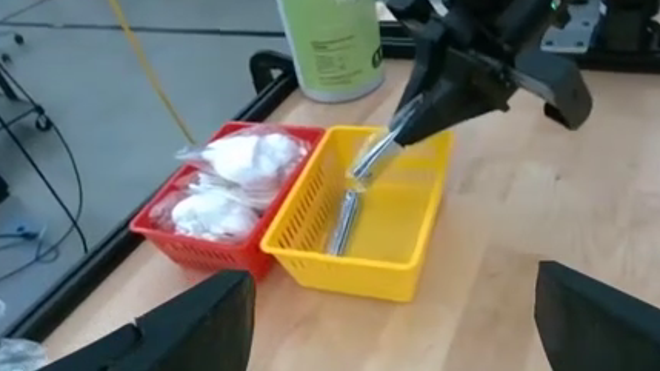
Along the gripper's pointing direction, the held tube near (376,157) lies ahead of the fingertips by 0.26 meters.
